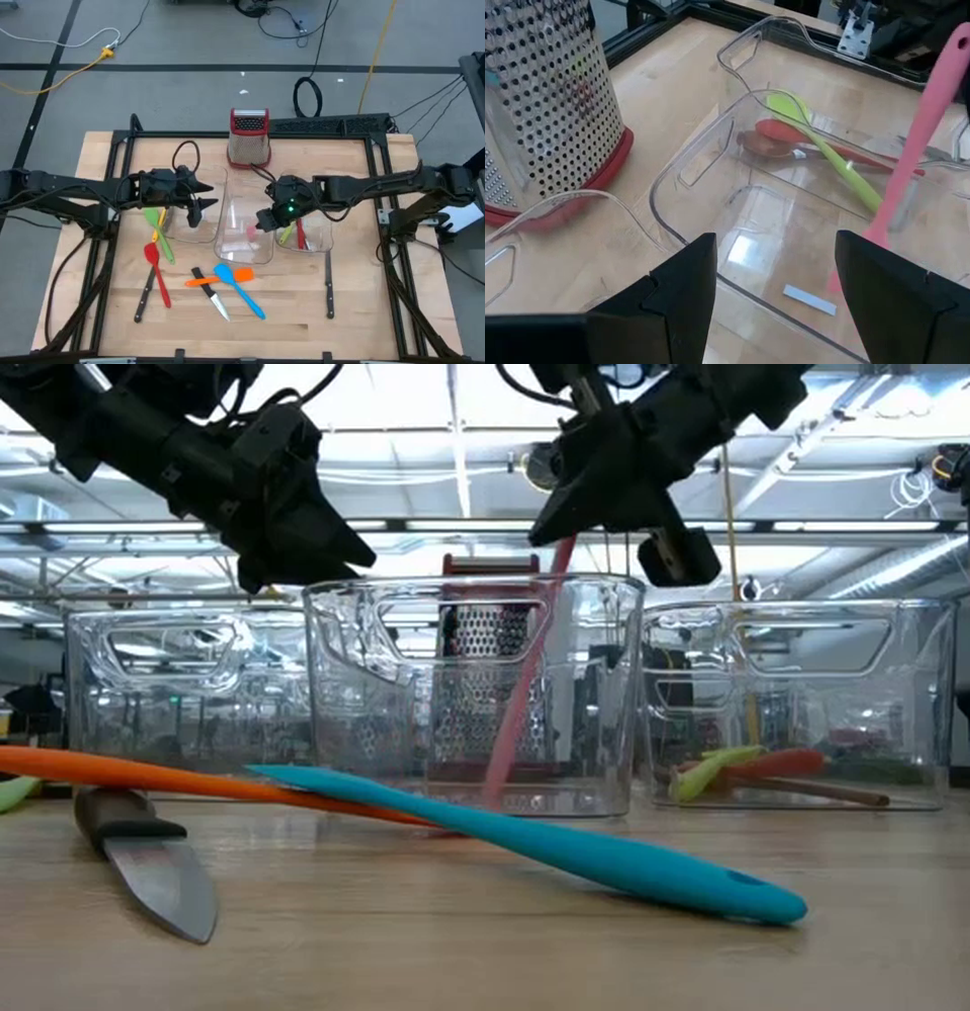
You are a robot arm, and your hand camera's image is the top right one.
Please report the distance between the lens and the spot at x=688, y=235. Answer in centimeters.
30.0

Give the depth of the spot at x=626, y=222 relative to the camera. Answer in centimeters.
30.4

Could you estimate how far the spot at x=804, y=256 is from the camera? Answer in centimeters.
30.0

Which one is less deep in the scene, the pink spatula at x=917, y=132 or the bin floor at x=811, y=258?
pink spatula

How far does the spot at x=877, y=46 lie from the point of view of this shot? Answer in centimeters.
23.1

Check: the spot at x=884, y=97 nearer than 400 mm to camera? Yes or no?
no

